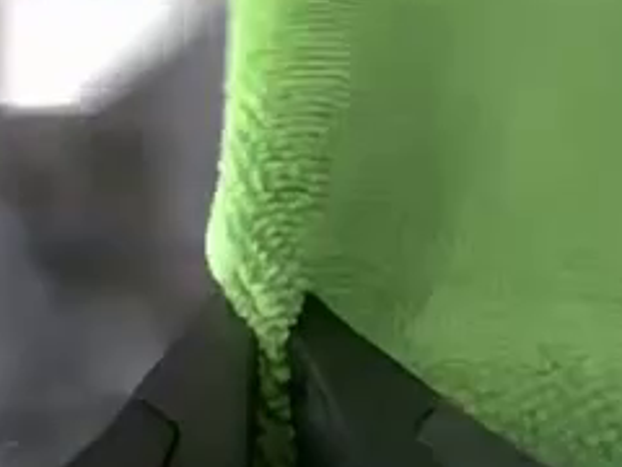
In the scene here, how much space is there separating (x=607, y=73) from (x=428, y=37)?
0.036m

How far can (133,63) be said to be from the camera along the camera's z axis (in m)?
0.372

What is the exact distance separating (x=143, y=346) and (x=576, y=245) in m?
0.181

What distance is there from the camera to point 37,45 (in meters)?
0.431

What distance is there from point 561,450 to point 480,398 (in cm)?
1.2

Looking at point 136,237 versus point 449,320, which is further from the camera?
point 136,237

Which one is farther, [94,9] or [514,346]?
[94,9]

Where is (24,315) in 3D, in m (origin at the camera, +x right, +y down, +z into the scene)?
(-0.107, 0.031, 0.305)

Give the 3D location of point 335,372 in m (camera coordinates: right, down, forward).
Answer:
(0.002, 0.013, 0.081)

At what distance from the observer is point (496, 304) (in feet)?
0.454

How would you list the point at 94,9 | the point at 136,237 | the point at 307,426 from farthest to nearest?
the point at 94,9
the point at 136,237
the point at 307,426

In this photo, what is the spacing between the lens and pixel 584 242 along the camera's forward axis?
150mm

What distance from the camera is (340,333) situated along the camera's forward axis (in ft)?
0.302

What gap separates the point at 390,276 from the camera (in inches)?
5.25

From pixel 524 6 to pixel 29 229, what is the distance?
0.211 meters

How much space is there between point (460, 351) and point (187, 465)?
7.3 cm

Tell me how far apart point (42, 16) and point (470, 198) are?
1.142 ft

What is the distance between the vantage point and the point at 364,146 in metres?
0.134

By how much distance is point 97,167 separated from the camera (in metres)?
0.314

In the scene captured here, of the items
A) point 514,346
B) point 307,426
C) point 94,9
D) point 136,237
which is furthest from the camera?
point 94,9

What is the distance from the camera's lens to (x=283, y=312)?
96 millimetres

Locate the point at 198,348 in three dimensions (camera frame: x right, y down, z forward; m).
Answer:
(-0.012, 0.012, 0.085)

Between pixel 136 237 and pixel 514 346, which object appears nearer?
pixel 514 346
